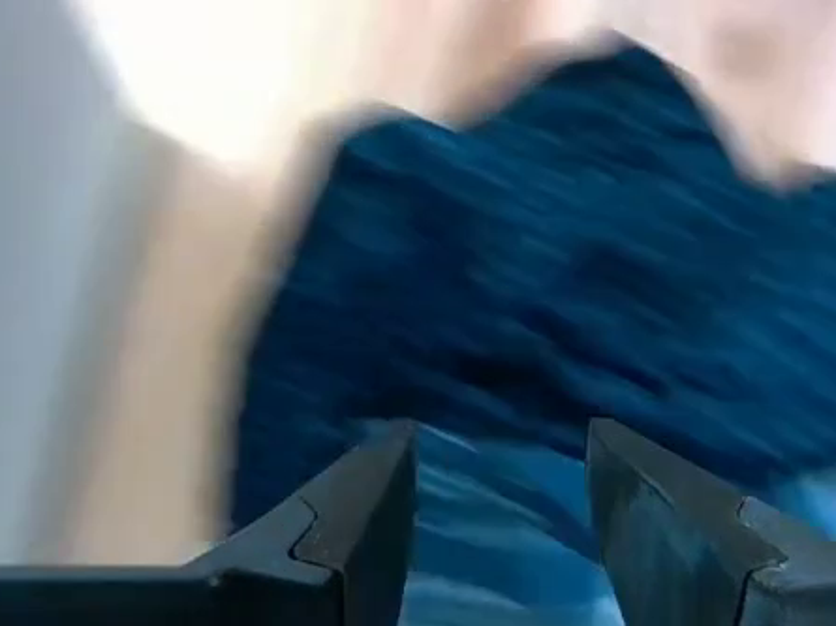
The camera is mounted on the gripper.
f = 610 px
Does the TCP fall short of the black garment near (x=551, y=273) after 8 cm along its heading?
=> yep
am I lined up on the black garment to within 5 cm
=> yep
